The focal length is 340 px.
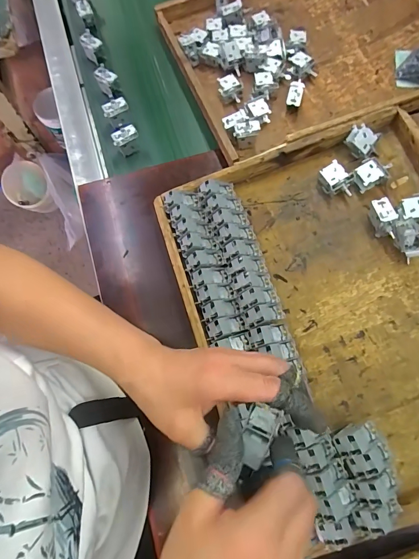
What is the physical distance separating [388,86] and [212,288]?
18.50 inches

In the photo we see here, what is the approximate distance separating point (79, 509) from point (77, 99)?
2.097 feet

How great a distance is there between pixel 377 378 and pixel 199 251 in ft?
0.92

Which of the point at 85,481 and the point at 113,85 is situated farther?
the point at 113,85

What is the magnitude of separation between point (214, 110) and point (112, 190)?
213 mm

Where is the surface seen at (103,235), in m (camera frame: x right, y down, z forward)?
(-0.162, -0.068, 0.544)

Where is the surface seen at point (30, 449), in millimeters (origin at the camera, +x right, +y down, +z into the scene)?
(-113, 109, 227)

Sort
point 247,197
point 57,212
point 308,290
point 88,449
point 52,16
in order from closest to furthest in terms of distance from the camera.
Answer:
point 88,449 < point 308,290 < point 247,197 < point 52,16 < point 57,212

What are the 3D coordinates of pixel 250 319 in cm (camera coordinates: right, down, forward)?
(5.3, 5.1, 42.1)

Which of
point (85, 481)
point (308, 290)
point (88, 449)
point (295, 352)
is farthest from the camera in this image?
point (308, 290)

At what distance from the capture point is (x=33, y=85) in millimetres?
1128

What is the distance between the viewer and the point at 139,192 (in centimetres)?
55.8

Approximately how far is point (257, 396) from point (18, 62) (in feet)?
4.48

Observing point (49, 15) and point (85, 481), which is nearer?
point (85, 481)

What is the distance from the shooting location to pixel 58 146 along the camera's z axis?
104.0cm

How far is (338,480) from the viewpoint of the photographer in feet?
1.22

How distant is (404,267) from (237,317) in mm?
236

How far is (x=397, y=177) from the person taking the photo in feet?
1.55

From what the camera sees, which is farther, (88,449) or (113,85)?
(113,85)

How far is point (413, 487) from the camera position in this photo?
1.230 ft

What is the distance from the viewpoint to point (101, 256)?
529mm

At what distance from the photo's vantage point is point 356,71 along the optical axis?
1.893 feet

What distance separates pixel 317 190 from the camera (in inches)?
19.46
